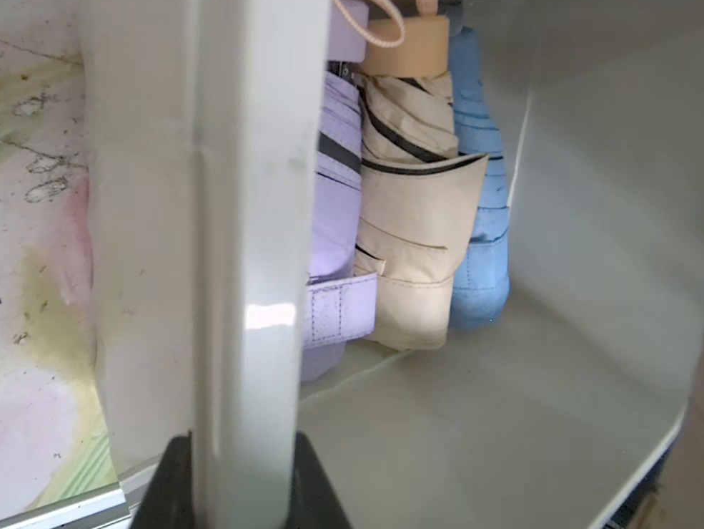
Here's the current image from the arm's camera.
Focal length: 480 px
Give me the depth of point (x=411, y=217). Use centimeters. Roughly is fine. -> 24
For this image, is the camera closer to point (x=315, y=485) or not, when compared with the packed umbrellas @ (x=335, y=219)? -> yes
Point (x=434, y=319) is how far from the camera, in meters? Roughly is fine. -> 0.27
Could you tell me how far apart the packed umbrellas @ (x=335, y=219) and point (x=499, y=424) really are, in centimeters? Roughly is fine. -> 13
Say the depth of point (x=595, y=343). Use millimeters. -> 328
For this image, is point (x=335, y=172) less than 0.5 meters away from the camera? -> yes
